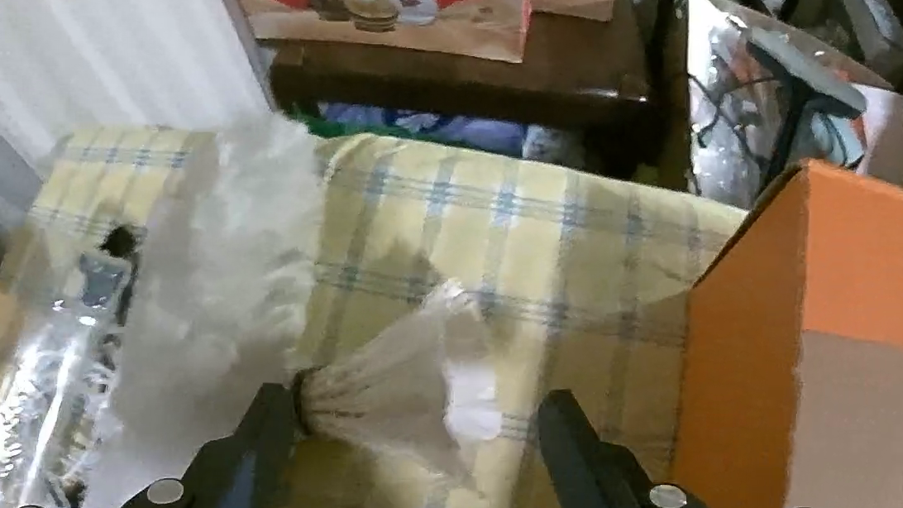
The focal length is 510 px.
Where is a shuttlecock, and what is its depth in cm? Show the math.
Pixel: (379, 391)
Edges: (373, 338), (467, 482)
Size in the image = √((467 − 373)² + (482 − 338)²) = 172 px
Real size ≈ 5.1 cm
Distance = focal length × real size / size in the image = 510 × 5.1 / 172 = 15.1 cm
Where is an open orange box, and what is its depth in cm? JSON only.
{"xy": [843, 242], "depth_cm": 12.5}
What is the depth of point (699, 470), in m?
0.137
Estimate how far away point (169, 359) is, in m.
0.138
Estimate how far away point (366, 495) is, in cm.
17.3
